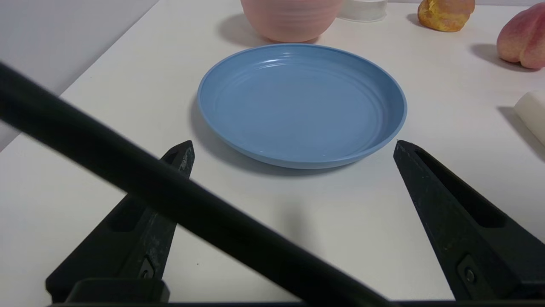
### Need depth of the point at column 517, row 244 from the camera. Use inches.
about 2.8 inches

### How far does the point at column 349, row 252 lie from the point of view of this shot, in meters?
about 0.185 meters

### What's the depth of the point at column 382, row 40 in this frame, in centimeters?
about 41.8 centimeters

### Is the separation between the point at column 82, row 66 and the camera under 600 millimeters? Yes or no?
yes

